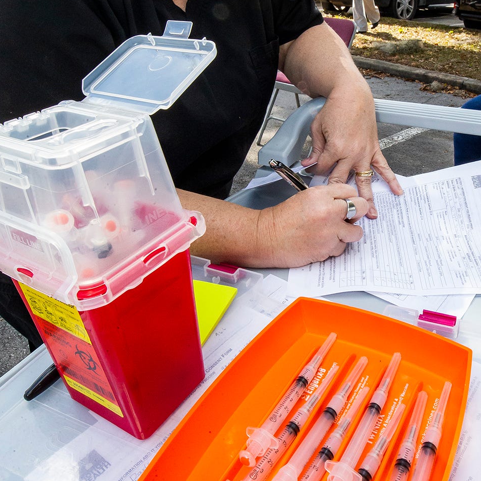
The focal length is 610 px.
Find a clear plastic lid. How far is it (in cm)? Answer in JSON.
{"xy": [150, 69], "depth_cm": 39.4}
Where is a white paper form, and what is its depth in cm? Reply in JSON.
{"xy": [433, 241], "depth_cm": 58.0}
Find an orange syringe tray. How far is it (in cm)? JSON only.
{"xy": [215, 461], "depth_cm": 36.1}
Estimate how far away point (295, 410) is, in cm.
39.1
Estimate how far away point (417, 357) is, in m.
0.431
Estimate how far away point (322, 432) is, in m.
0.378
